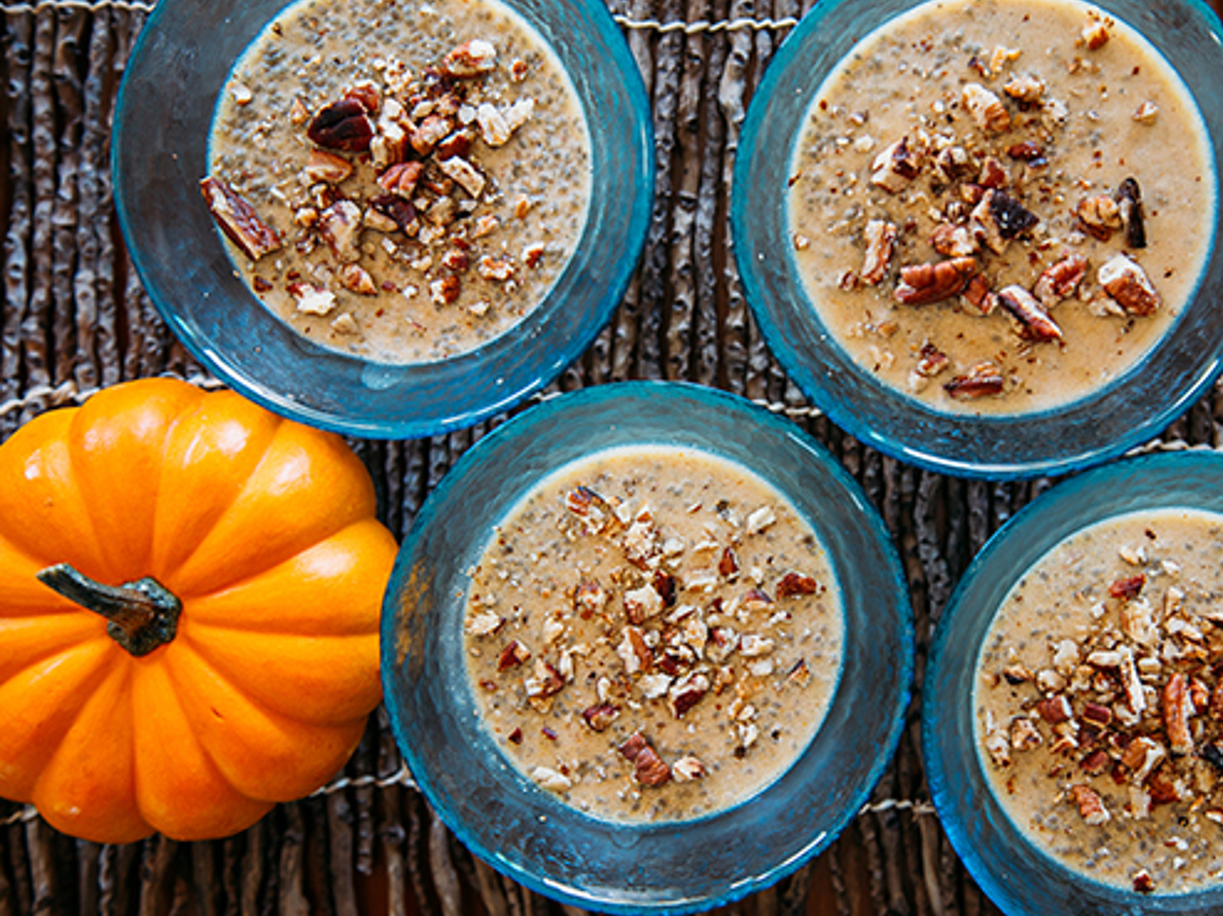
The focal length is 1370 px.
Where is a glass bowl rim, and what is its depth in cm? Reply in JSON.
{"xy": [757, 425], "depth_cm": 31.7}
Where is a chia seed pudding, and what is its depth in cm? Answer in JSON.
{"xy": [656, 636], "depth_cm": 31.7}
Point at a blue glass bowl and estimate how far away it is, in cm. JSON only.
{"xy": [556, 825], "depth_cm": 32.9}
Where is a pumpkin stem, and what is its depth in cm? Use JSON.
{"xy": [122, 606], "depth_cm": 31.2}
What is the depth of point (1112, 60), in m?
0.314
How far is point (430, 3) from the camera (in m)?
0.326
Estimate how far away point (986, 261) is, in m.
0.312
